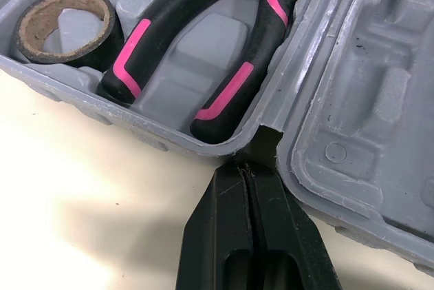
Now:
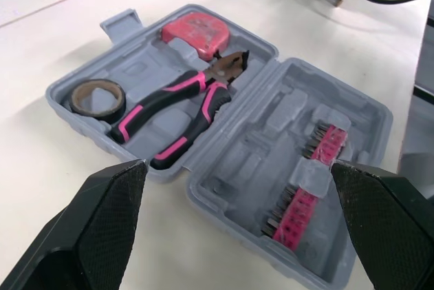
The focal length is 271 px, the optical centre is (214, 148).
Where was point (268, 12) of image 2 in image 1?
out of view
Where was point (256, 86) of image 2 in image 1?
out of view
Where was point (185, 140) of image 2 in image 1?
moved
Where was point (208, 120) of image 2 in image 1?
moved
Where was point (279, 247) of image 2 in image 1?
out of view
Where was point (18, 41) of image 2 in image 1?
hidden
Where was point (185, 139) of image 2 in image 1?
moved
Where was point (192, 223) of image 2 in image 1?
out of view
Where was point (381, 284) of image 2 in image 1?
on the gripper
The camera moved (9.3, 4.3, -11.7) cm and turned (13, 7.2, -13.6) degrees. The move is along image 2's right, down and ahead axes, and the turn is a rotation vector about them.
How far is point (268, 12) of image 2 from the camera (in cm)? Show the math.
In image 1: out of view, so can't triangulate
Depth by eye: about 36.1 cm
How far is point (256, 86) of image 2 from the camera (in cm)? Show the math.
In image 1: out of view, so can't triangulate
Depth by eye: about 24.7 cm
